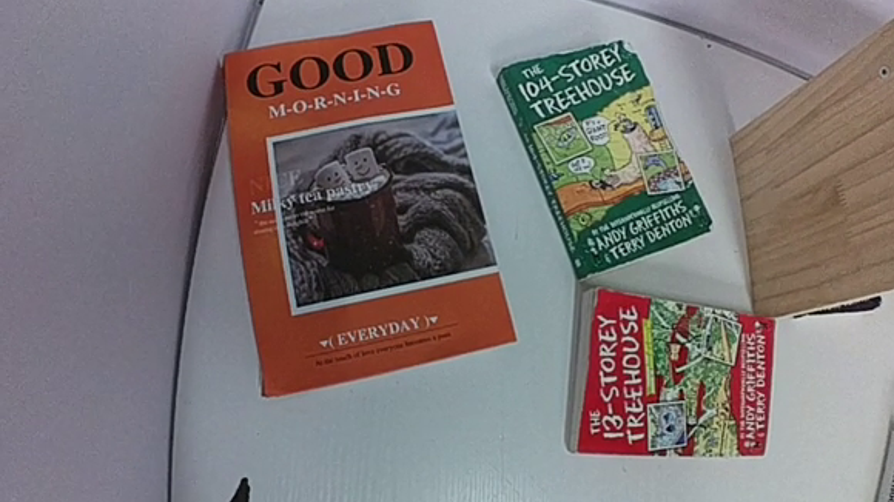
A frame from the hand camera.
Is the green book at (625, 202) farther from the left or right edge of the photo? left
If one sentence says the green book at (625, 202) is not left of centre and another says the green book at (625, 202) is not right of centre, which sentence is wrong, the second or the first? the second
